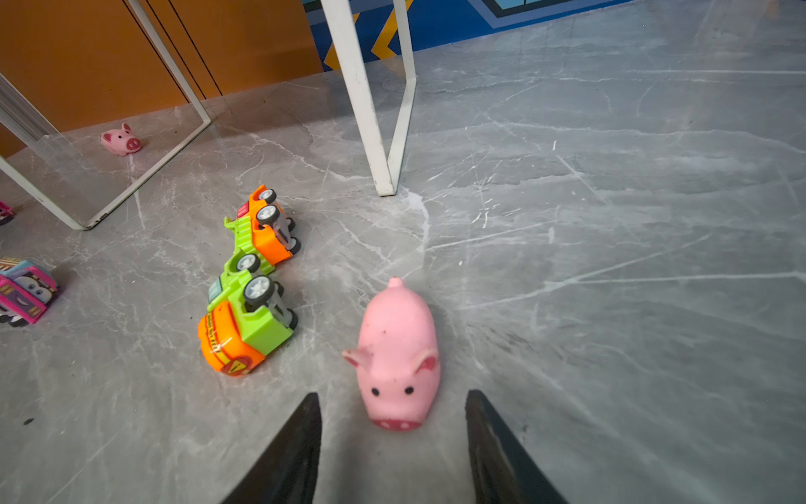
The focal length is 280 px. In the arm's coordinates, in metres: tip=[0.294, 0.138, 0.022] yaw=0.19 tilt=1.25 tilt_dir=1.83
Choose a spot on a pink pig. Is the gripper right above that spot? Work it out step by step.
Pink pig: pixel (396, 355)
Going straight down, the gripper lands at: (389, 404)
Error right in the picture: about 0.003 m
Error up in the picture: about 0.012 m
Picture right, in the arm's axes = (cos(yaw), sin(yaw)) = (cos(0.19), sin(0.19)) = (0.982, 0.189)
Picture up, in the arm's axes = (-sin(yaw), cos(yaw)) = (-0.189, 0.982)
Move = error right * picture right + error up * picture up = 0.003 * (0.982, 0.189) + 0.012 * (-0.189, 0.982) = (0.001, 0.012) m
Goal = tip + move = (0.294, 0.138) + (0.001, 0.012) = (0.295, 0.150) m
Length of the move = sqrt(0.001^2 + 0.012^2) = 0.012 m
Lined up (within 0.02 m)? 0.012 < 0.02, so yes
